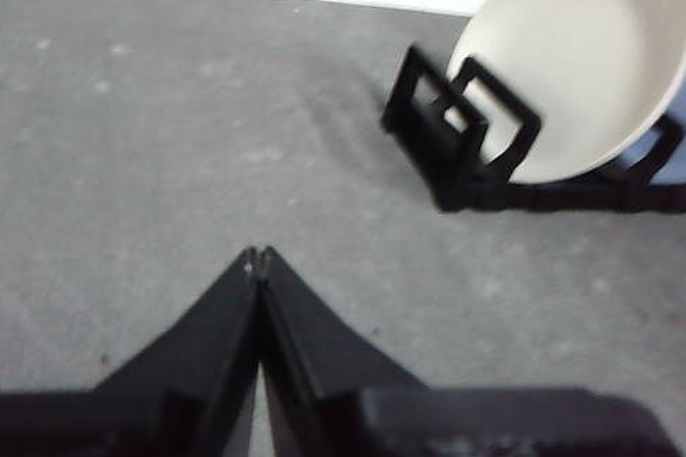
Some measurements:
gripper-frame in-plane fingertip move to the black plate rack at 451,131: right: 14.6 cm, then down: 9.0 cm
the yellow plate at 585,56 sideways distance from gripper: right: 25.2 cm
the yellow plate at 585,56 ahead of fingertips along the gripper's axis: 36.7 cm
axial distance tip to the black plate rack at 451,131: 33.8 cm
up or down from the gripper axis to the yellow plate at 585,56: down
